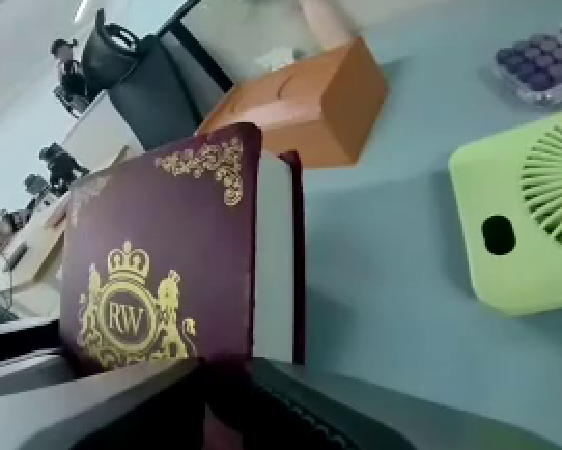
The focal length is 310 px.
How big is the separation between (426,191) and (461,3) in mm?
389

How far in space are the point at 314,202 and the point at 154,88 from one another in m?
0.67

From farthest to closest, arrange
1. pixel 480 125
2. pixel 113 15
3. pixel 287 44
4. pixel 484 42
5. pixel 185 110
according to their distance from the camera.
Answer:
pixel 113 15 → pixel 185 110 → pixel 287 44 → pixel 484 42 → pixel 480 125

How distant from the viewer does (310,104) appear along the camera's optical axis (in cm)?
31.3

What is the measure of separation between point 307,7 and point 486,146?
48.1 cm

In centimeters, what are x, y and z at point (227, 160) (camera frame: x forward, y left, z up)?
(11.7, 2.0, 2.5)

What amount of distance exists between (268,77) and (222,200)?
384mm

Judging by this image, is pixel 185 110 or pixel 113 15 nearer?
pixel 185 110

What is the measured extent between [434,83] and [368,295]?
0.27m

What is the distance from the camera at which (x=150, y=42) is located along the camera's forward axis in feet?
2.12

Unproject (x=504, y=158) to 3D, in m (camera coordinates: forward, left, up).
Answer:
(0.201, -0.160, 0.044)

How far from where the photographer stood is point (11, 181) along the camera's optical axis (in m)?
4.57

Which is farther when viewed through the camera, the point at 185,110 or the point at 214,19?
the point at 185,110

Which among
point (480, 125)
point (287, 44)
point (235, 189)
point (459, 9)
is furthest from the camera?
point (287, 44)

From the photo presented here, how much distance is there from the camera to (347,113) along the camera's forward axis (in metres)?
0.33

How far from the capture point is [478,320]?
179 millimetres

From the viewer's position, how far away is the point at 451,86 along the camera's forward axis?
12.57 inches

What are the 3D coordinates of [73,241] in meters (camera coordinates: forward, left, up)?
(0.148, 0.113, -0.010)

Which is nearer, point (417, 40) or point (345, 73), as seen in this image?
point (345, 73)

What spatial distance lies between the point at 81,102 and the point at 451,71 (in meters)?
2.97

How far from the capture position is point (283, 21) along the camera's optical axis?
586 mm

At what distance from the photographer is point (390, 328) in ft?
0.69

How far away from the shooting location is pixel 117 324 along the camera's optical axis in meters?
0.13
